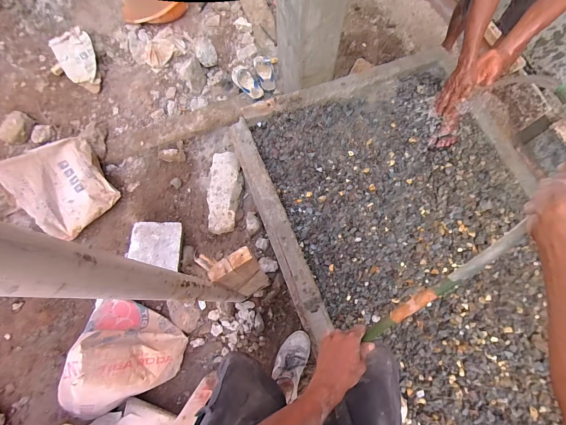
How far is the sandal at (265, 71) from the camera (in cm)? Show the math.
Edges: (261, 56), (268, 91)
Real size ≈ 20.5 cm
Apparent size = √((268 − 261)² + (91 − 56)²) = 36 px
Focal length ≈ 280 px
Depth = focal length × real size / apparent size = 280 × 20.5 / 36 = 159.4 cm
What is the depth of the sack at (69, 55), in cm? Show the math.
Edges: (65, 32), (91, 81)
Real size ≈ 26.4 cm
Apparent size = √((91 − 65)² + (81 − 32)²) = 55 px
Depth = focal length × real size / apparent size = 280 × 26.4 / 55 = 134.4 cm
